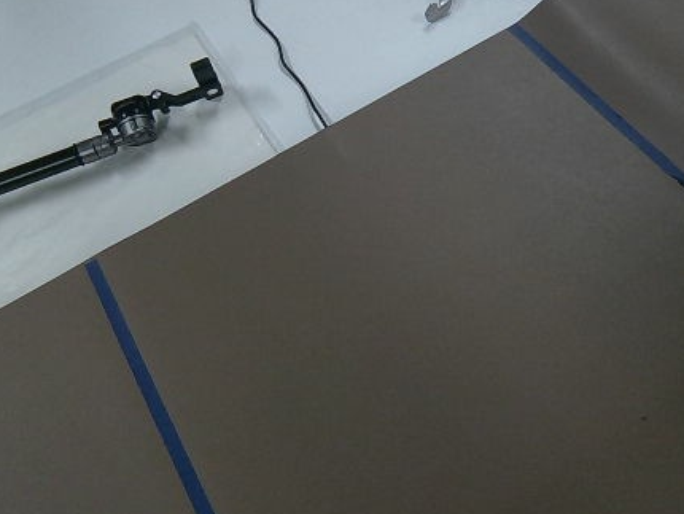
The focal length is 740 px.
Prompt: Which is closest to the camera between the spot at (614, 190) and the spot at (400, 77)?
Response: Going with the spot at (614, 190).

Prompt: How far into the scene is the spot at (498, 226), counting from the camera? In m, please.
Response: 0.539 m, roughly.

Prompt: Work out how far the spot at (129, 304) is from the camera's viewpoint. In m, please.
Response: Around 0.552 m.

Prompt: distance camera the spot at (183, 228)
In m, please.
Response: 0.578 m from the camera.

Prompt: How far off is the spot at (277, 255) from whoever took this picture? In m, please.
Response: I'd say 0.554 m.

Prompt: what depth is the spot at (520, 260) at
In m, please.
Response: Looks like 0.523 m.

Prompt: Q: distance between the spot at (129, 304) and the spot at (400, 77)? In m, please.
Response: I get 0.371 m.

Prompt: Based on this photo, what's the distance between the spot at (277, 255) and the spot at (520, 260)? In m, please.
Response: 0.178 m or so.

